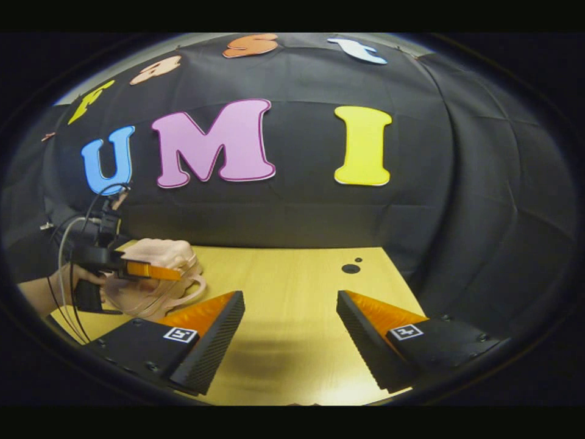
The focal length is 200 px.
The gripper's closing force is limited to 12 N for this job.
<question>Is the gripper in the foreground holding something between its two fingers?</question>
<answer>No, the space between its two fingers is empty.</answer>
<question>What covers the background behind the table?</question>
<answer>A black cloth hangs behind the table.</answer>
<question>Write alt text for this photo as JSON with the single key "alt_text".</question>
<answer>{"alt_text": "Fisheye view from a gripper with two black and orange fingers, facing a light wood table and colorful cutout letters."}</answer>
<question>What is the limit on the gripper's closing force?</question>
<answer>The closing force is limited to 12 N.</answer>
<question>Work out whether the point at (x=220, y=133) or the point at (x=391, y=203) is the more distant one.</question>
<answer>point at (x=391, y=203)</answer>
